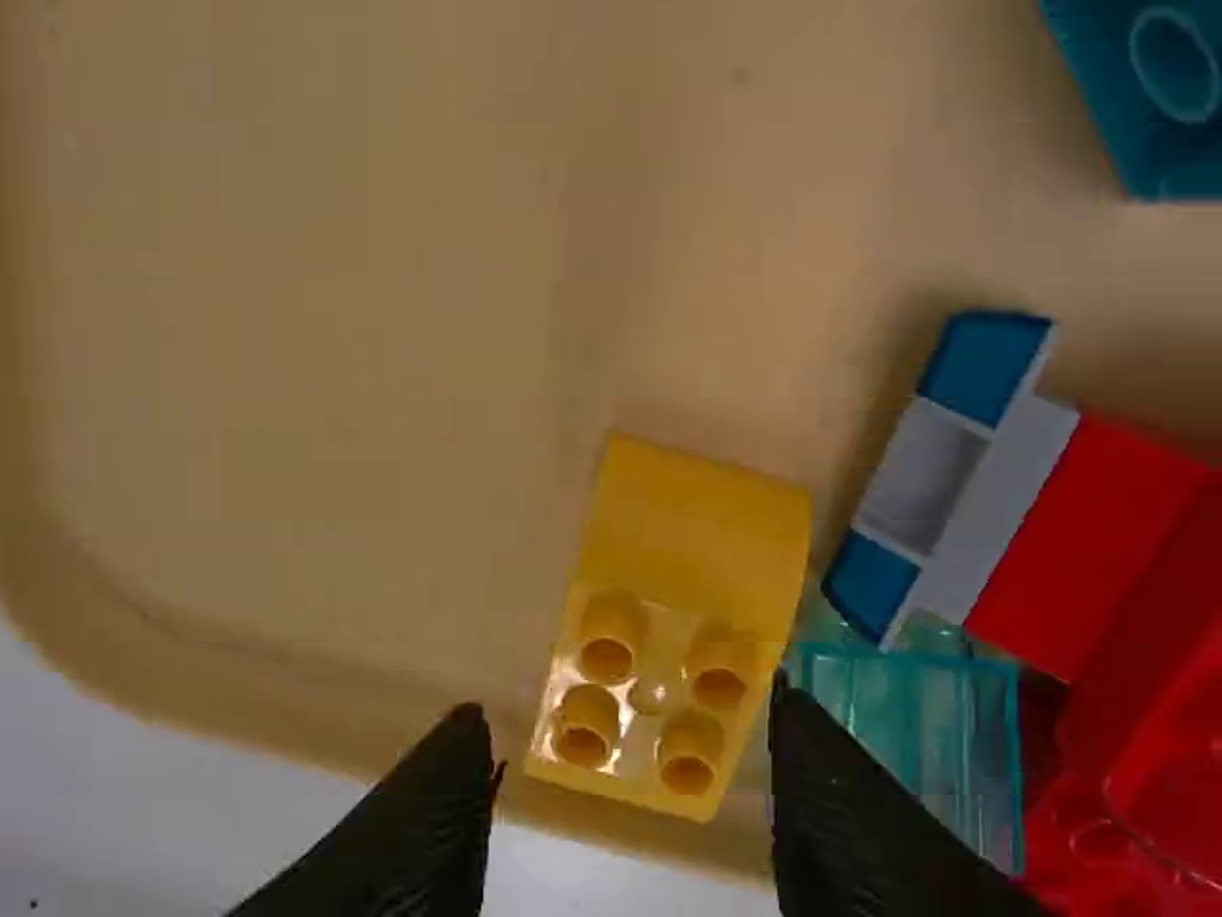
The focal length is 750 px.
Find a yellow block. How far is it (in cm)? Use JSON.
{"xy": [674, 623], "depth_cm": 10.7}
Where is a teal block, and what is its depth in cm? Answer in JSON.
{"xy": [917, 736], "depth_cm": 11.4}
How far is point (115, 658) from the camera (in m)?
0.14
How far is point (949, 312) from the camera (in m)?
0.11
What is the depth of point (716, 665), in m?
0.10
